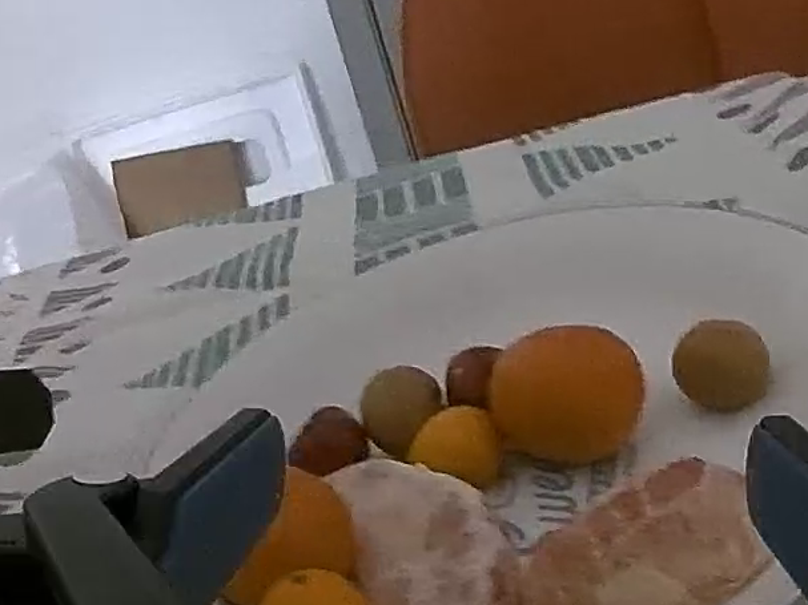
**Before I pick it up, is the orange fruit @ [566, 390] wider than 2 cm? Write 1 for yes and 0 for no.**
1

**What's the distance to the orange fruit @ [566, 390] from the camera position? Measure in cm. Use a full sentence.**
The estimated depth of the orange fruit @ [566, 390] from the camera is 25.9 cm.

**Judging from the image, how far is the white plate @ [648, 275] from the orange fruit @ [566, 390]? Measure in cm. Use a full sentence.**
The orange fruit @ [566, 390] lies at a distance from the white plate @ [648, 275] of about 7.0 cm.

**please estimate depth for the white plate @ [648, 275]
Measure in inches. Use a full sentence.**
The depth of the white plate @ [648, 275] is 12.5 in.

